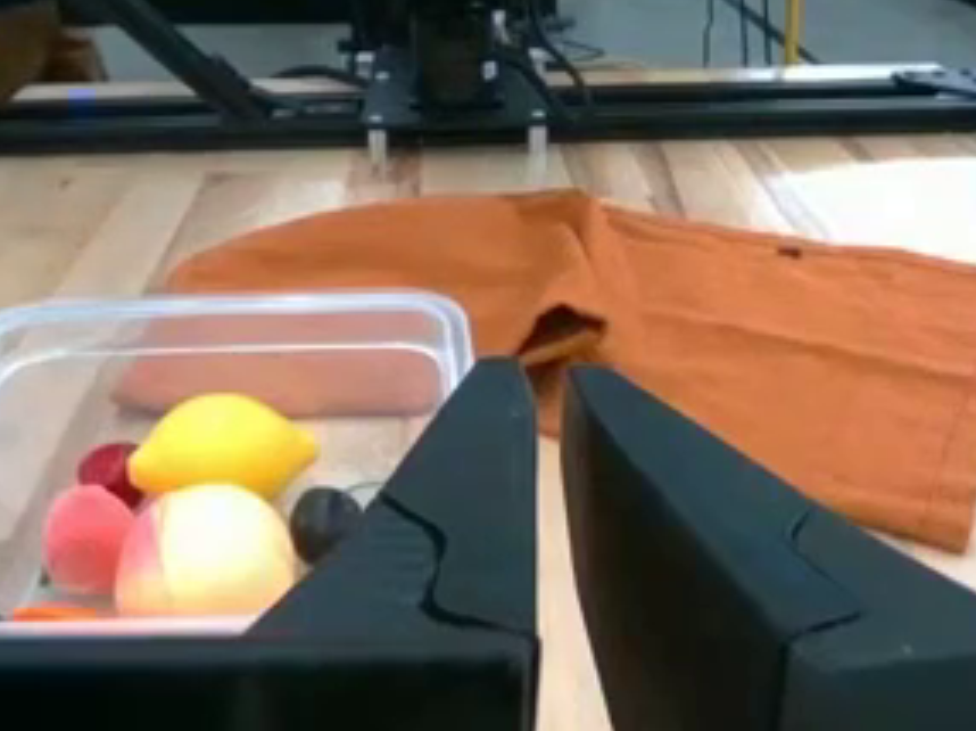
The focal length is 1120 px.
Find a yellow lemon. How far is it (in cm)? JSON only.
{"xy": [223, 438], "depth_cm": 36.1}
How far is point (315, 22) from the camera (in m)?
1.083
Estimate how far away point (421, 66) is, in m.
0.744
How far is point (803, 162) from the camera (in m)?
0.703
